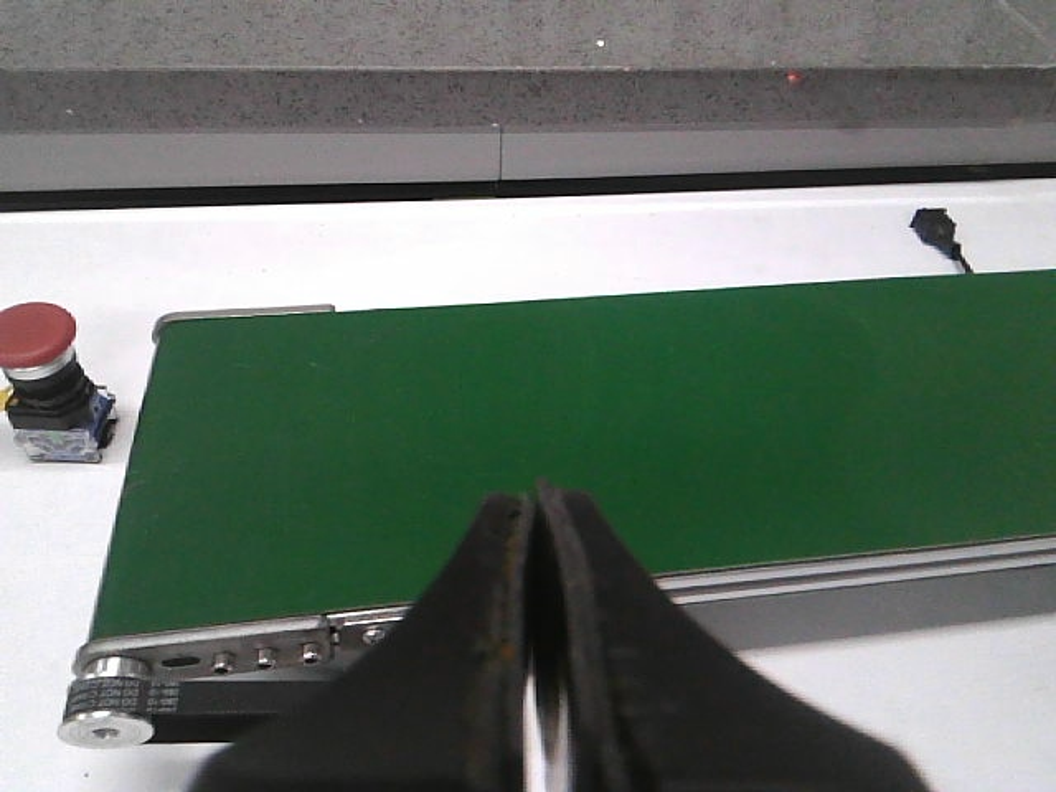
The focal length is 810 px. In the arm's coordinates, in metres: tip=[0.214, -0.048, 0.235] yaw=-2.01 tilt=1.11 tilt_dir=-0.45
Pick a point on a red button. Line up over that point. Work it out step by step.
Red button: at (38, 330)
Spot straight below the gripper: below the picture
Error right in the picture ≈ -0.202 m
Error up in the picture ≈ 0.195 m
Picture right, in the arm's axes = (cos(yaw), sin(yaw)) = (cos(-2.01), sin(-2.01)) = (-0.425, -0.905)
Picture up, in the arm's axes = (-sin(yaw), cos(yaw)) = (0.905, -0.425)
Move = error right * picture right + error up * picture up = -0.202 * (-0.425, -0.905) + 0.195 * (0.905, -0.425) = (0.262, 0.100) m
Goal = tip + move = (0.214, -0.048) + (0.262, 0.100) = (0.476, 0.052) m
Length of the move = sqrt(0.262^2 + 0.100^2) = 0.280 m
Lined up before the move (within 0.02 m)? 0.280 >= 0.02, so no
